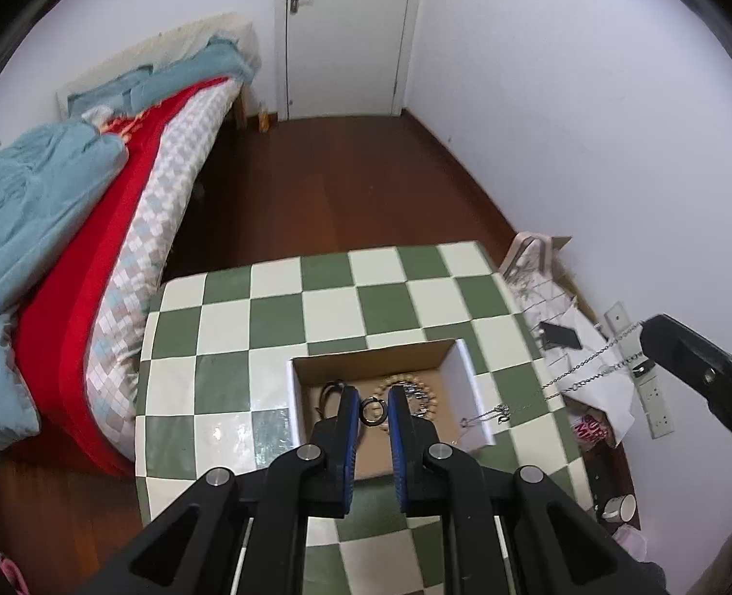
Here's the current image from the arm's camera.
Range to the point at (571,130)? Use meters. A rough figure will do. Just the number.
0.7
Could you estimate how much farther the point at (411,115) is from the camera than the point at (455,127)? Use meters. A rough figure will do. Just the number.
0.5
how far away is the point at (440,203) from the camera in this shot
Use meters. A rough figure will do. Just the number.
1.3
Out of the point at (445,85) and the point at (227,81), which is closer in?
point at (227,81)
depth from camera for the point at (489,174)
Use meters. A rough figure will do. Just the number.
1.2
